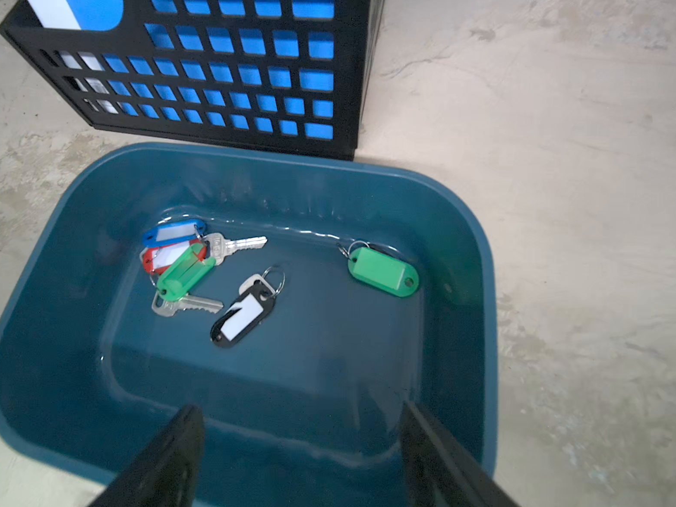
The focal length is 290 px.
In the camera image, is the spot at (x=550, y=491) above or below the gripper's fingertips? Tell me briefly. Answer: In the camera image, the spot at (x=550, y=491) is below the gripper's fingertips.
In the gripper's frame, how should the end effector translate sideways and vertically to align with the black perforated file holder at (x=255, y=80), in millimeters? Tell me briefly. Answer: Shift 33 mm to the left and 99 mm up.
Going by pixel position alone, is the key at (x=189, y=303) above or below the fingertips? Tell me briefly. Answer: In the photo, the key at (x=189, y=303) is above the fingertips.
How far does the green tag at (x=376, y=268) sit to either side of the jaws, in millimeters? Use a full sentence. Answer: Relative to the jaws, the side-to-side position of the green tag at (x=376, y=268) is 51 mm to the right.
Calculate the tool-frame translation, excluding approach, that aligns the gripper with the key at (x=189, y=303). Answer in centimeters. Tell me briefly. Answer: You'd move 8.4 cm to the left and 3.7 cm down.
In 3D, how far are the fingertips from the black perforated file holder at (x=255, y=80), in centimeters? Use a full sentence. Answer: The Euclidean distance from the gripper fingertips to the black perforated file holder at (x=255, y=80) is 19.6 cm.
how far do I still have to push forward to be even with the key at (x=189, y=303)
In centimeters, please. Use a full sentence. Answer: For the fingertips to be even with the key at (x=189, y=303), the arm must advance 11.5 cm.
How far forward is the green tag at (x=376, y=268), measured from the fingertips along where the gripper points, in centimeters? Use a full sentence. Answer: Along where the gripper points, the separation between its tips and the green tag at (x=376, y=268) is 11.7 cm.
